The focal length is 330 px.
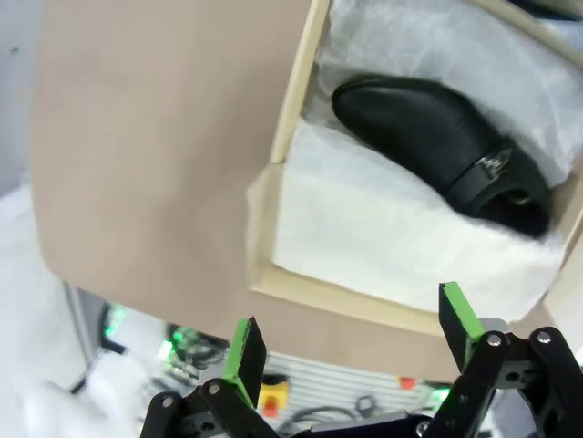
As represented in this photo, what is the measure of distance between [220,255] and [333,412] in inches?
24.93

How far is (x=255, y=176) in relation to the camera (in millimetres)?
416

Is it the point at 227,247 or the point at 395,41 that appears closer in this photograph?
the point at 395,41

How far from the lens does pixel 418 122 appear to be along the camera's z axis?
0.926 feet

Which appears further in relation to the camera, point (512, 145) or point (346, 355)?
point (346, 355)

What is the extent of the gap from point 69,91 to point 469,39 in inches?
20.39

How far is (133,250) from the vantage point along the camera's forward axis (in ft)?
1.624

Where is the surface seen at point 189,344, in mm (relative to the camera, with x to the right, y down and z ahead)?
(-235, 274, 697)

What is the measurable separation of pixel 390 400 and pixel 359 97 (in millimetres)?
786

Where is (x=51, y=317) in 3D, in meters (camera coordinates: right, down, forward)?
(-1.473, 0.566, 1.579)

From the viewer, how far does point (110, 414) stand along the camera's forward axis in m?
0.479

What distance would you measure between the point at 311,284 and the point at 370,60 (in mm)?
302

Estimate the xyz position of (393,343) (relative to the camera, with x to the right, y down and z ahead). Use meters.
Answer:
(0.169, 0.199, 0.512)

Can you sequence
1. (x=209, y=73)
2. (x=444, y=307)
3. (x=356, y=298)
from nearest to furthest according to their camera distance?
(x=444, y=307)
(x=209, y=73)
(x=356, y=298)

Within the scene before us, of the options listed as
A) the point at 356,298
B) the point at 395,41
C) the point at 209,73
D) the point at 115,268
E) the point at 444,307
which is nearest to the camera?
the point at 444,307

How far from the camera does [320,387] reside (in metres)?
0.780

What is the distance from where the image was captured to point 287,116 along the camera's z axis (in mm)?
262

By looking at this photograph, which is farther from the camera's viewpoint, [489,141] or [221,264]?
[221,264]

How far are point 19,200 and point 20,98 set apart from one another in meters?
0.579

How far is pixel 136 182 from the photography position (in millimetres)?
441

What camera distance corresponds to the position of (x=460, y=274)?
0.337 m

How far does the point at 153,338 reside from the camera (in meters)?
0.663

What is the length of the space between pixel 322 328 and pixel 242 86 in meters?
0.377
